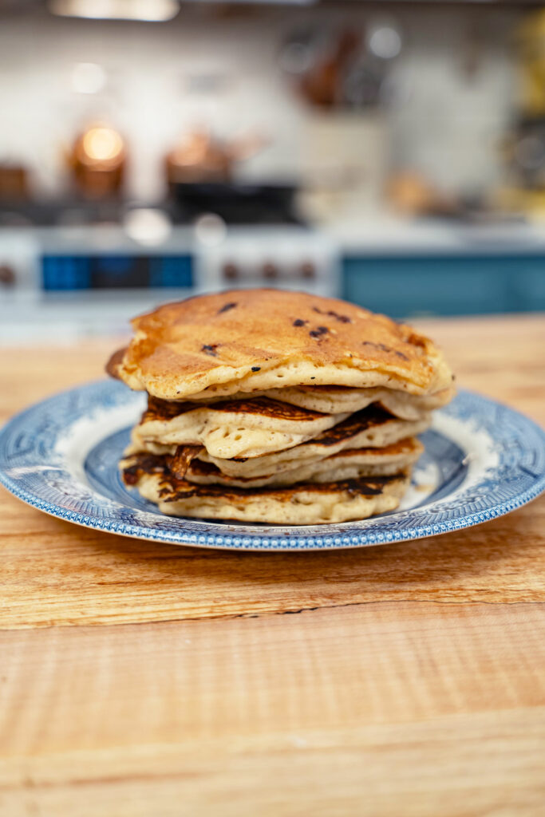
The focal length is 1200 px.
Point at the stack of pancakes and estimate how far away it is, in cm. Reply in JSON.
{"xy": [277, 407], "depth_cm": 49.4}
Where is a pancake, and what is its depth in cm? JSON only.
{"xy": [273, 348], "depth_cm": 48.8}
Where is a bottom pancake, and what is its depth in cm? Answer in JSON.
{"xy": [266, 499], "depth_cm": 49.3}
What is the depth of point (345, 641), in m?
0.424
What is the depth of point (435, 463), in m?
0.569
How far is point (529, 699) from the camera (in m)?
0.398
